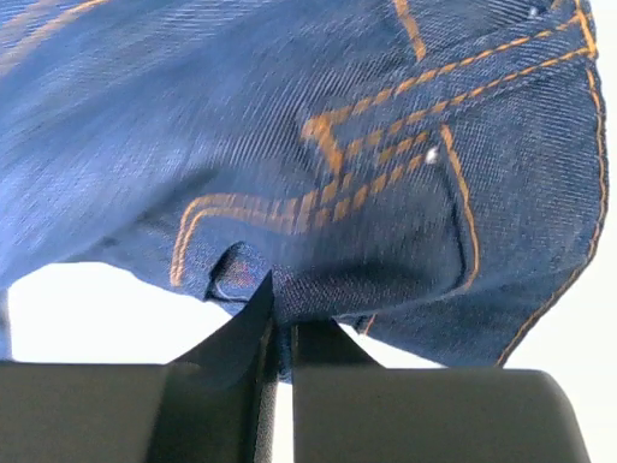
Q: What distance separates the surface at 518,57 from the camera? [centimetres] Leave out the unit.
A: 11.4
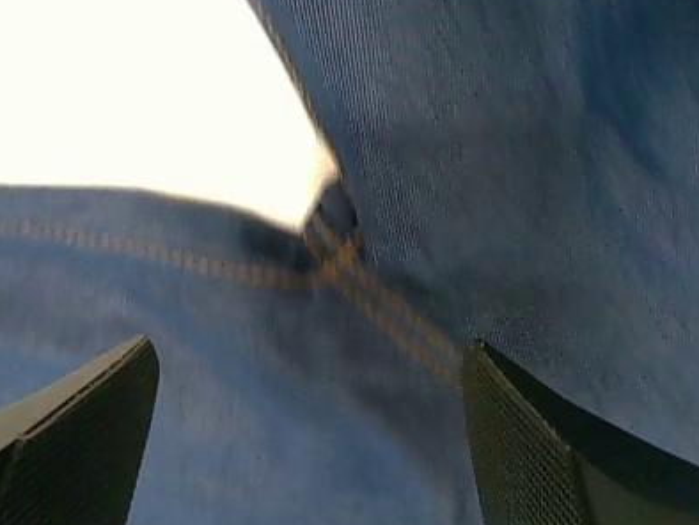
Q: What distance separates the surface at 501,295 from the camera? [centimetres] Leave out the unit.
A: 21.3
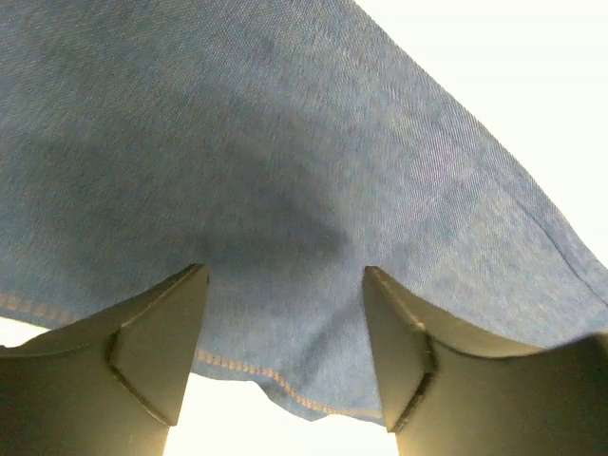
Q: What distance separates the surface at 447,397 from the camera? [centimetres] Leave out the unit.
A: 6.4
